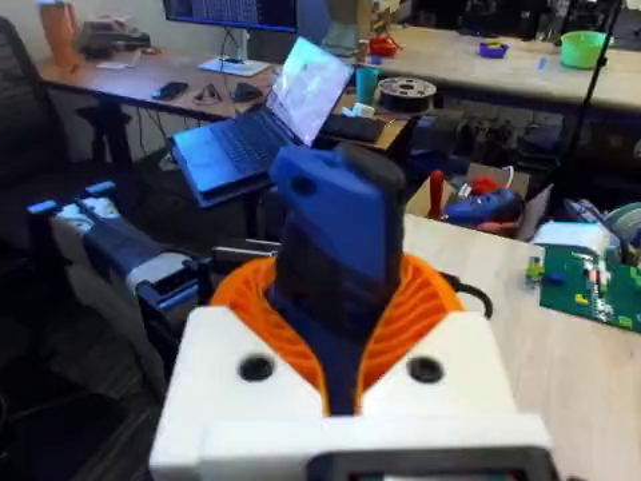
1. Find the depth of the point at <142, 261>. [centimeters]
44.3
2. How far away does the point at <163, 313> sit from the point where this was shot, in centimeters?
38.1
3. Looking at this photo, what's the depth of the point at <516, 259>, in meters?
0.782
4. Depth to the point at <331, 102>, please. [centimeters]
102.4
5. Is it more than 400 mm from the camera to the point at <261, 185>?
yep
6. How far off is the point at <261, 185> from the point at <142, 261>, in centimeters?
59.0
